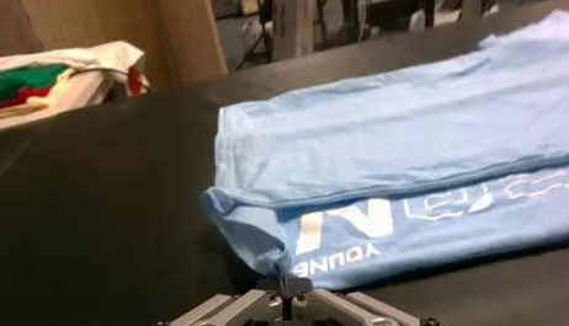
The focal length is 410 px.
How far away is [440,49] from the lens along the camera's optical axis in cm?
53.9

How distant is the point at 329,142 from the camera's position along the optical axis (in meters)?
0.354

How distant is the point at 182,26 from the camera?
162.6 centimetres

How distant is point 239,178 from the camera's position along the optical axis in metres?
0.321

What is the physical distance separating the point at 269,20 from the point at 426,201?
368.3cm

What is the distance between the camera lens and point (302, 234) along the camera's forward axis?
269mm

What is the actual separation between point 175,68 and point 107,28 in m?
0.344

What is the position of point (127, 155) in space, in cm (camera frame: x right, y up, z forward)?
(-17.0, 0.8, 42.9)

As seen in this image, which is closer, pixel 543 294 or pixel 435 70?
pixel 543 294

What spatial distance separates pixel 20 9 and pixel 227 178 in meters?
1.584

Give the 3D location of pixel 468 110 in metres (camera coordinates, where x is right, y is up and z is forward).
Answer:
(0.163, 0.047, 0.370)

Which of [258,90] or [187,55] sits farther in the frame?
[187,55]

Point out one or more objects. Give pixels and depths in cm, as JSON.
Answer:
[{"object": "white lettering", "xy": [414, 217], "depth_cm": 27.0}]

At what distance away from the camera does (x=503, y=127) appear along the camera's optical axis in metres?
0.332

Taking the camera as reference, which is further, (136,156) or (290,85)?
(290,85)

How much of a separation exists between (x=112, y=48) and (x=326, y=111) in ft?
2.699

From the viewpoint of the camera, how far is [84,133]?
19.99 inches

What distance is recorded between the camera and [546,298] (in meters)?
0.200
